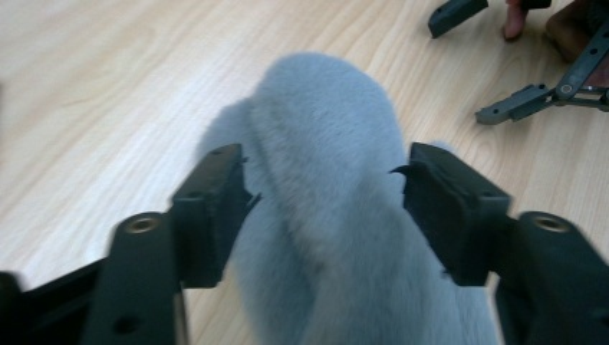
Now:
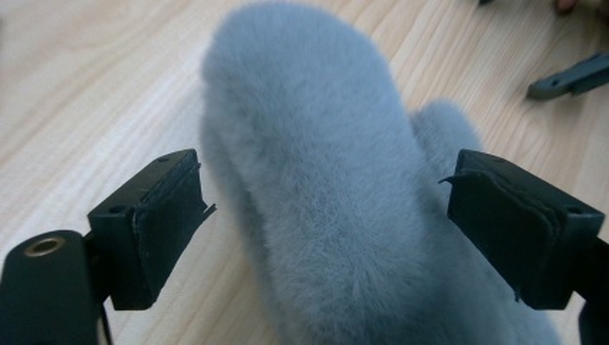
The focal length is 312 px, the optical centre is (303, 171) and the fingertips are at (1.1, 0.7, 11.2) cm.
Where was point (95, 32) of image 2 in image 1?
[84, 89]
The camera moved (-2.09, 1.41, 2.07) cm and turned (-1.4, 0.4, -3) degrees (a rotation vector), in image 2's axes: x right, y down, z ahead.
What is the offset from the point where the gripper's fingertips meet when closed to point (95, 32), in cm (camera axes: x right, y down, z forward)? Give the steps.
Same point in image 1: (84, 89)
Lens distortion: small
Corrected for the turn = (84, 89) rotated by (1.4, -0.4, 3) degrees = (84, 69)
Parallax in y = 69 - 32 = 37 px
Pixels from centre = 69 - 171 = -102 px
Depth = (focal length * move down - pixels from centre * move ahead) / parallax = (312 * 1.41 - (-102) * 2.07) / 37 = (439.92 - (-211.14)) / 37 = 651.06 / 37 = 17.6 cm
Right of the camera ≈ -11.9 cm
Down from the camera ≈ -8.0 cm
Offset = (right, down, depth) - fingertips = (-11.9, -8.0, 17.6) - (1.1, 0.7, 11.2) = (-13.0, -8.7, 6.4) cm
Between the fingers? no
